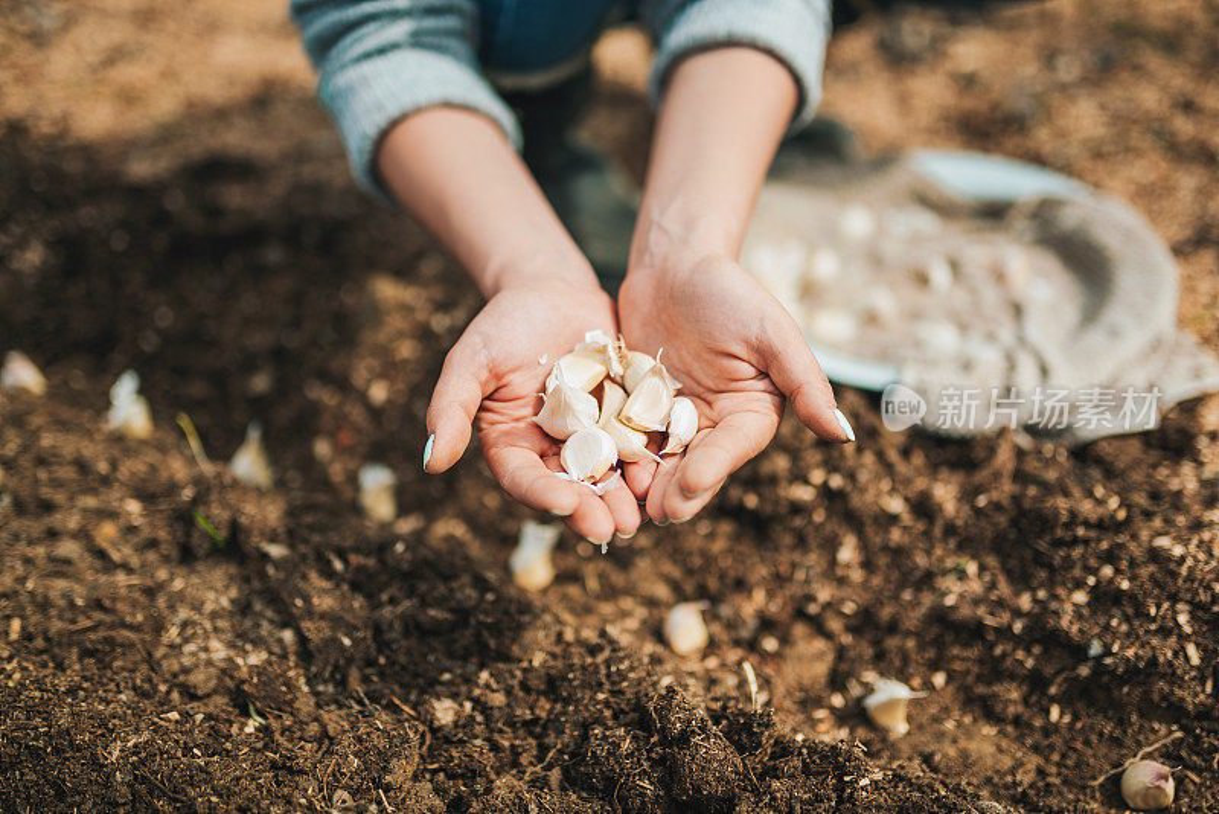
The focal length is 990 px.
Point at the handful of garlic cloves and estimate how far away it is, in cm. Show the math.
Position in the image: (613, 409)
Endpoints: (543, 401), (697, 419)
Size in pixels = √((697 - 543)² + (419 - 401)²) = 155 px
True size ≈ 9.0 cm
Distance from the camera = focal length × true size / size in pixels = 990 × 9.0 / 155 = 57.5 cm
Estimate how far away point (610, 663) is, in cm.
62.0
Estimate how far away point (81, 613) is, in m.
0.63
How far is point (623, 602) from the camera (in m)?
0.71
